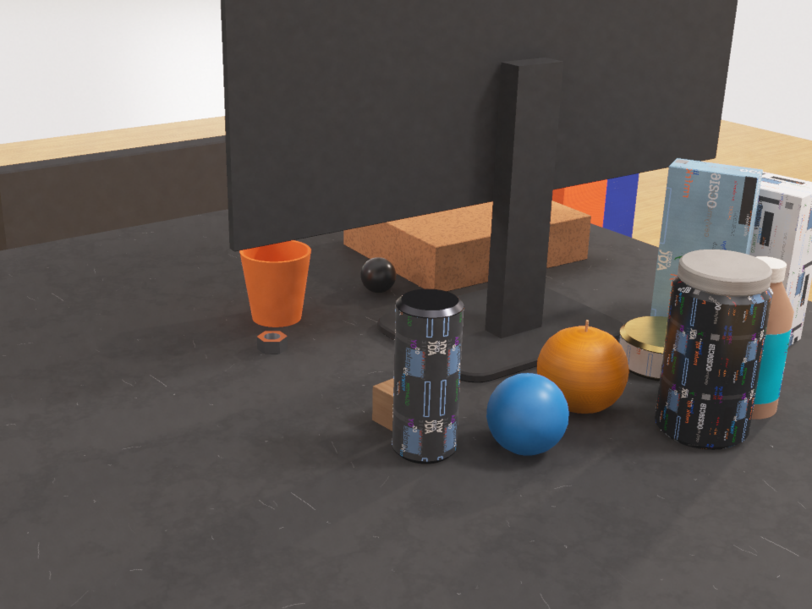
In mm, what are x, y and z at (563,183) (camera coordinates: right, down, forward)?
(161, -123, 1088)

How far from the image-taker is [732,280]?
2.738 feet

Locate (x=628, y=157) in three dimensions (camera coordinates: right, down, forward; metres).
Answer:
(0.235, -0.155, 1.132)

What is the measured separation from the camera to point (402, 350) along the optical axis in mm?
828

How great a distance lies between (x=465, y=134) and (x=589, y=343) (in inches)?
9.05

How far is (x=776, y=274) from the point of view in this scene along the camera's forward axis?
0.908 meters

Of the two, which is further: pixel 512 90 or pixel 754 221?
pixel 754 221

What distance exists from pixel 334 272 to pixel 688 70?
45.5cm

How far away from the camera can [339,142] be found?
91.1 centimetres

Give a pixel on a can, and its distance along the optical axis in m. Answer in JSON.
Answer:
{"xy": [426, 375], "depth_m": 0.826}

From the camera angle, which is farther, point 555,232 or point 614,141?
point 555,232

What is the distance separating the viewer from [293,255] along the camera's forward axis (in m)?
1.130

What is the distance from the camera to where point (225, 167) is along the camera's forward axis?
2.733 metres

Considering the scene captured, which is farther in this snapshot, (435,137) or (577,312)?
(577,312)

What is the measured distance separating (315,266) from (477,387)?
1.172 ft

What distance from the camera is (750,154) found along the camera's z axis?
5.417m

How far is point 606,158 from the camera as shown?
1.113 metres

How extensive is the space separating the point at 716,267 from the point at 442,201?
10.51 inches
